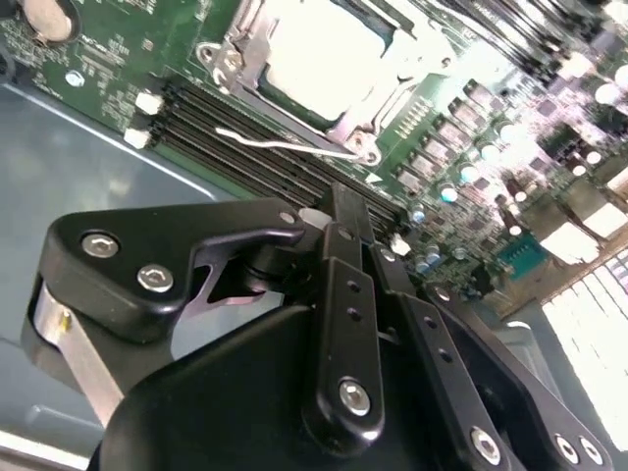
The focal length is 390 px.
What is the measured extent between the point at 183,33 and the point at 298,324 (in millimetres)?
154

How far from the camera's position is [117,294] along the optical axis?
6.6 cm

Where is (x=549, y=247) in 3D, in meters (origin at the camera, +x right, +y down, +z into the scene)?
(0.119, 0.007, 0.194)

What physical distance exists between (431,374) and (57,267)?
0.235ft

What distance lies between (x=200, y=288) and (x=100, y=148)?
0.459 feet

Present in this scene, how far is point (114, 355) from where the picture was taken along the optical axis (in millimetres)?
67

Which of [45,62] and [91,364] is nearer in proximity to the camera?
[91,364]

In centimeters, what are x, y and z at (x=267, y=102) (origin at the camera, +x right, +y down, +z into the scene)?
(-2.1, -6.3, 18.6)

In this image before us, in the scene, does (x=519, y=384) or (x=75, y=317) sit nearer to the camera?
(x=75, y=317)

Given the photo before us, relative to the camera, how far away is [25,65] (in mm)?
189

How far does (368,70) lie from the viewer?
6.76 inches

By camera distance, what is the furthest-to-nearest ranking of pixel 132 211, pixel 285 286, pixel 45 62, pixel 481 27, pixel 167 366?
1. pixel 45 62
2. pixel 481 27
3. pixel 285 286
4. pixel 132 211
5. pixel 167 366

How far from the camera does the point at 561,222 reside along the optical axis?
190 mm

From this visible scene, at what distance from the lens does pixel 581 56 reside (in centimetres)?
15.3

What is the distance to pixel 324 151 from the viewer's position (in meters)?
0.187

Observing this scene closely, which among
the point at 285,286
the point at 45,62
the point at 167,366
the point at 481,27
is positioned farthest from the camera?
the point at 45,62

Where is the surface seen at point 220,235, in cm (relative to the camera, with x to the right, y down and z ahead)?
(-2.2, 0.0, 9.2)

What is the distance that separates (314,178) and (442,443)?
0.161m

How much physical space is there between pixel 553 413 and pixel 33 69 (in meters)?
0.249

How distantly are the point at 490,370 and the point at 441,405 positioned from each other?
34 mm

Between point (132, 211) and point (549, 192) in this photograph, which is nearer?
point (132, 211)

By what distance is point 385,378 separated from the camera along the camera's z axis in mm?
79

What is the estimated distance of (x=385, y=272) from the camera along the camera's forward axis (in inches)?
4.43
